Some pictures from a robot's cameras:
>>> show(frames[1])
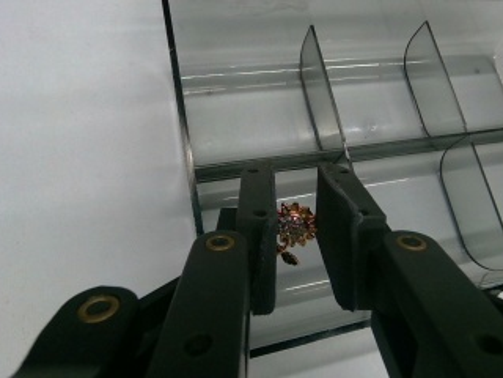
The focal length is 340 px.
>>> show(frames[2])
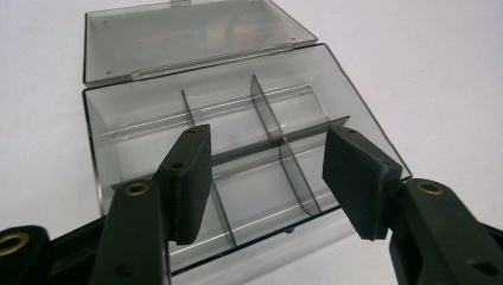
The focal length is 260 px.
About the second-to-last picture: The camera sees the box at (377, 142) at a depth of 163 mm.
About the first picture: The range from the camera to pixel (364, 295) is 81 mm.
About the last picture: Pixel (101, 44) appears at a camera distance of 227 mm.
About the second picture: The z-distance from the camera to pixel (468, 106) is 263 mm.
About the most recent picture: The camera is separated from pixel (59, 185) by 174 mm.
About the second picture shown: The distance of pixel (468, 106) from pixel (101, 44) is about 362 mm.
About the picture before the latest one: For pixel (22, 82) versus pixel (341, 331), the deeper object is pixel (22, 82).
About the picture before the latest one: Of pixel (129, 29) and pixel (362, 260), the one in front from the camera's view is pixel (362, 260).
